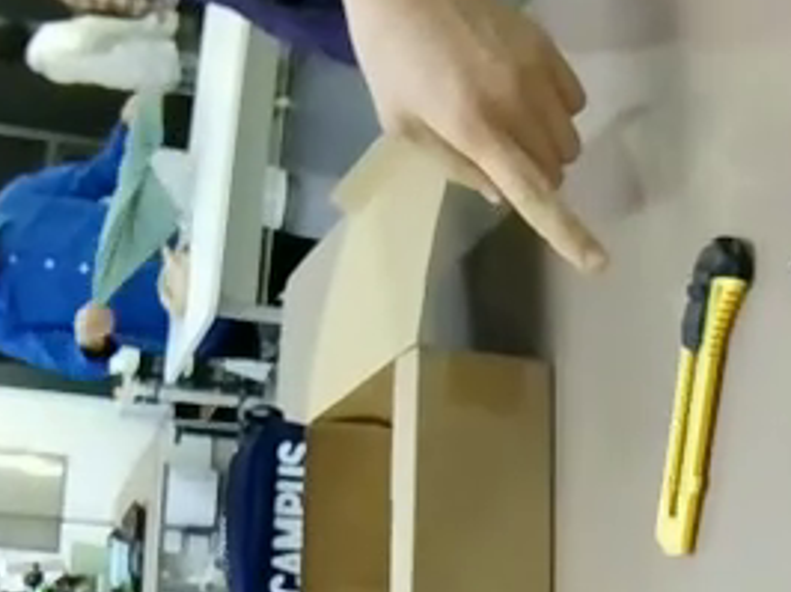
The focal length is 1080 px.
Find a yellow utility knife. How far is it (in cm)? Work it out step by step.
Location: (700, 394)
Opposite edges: (663, 550), (730, 235)
Size in the image = √((730 − 663)² + (550 − 235)²) = 322 px
True size ≈ 14.7 cm
Distance from the camera = focal length × true size ÷ size in the image = 1080 × 14.7 ÷ 322 = 49.3 cm
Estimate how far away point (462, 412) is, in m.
0.608
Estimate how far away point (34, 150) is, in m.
6.388
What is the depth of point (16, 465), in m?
6.070
